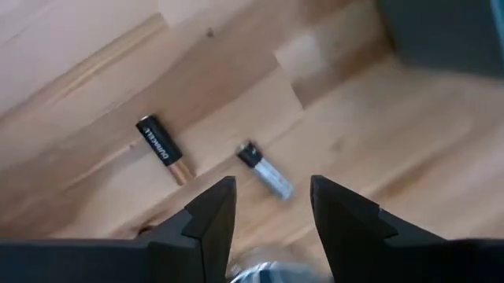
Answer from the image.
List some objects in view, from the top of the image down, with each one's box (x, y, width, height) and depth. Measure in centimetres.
1. dark gray box: [378, 0, 126, 77]; 12.1 cm
2. black and copper battery: [136, 115, 58, 71]; 16.3 cm
3. silver and black battery: [236, 142, 58, 58]; 17.9 cm
4. clear shiny round object: [228, 246, 104, 37]; 19.8 cm

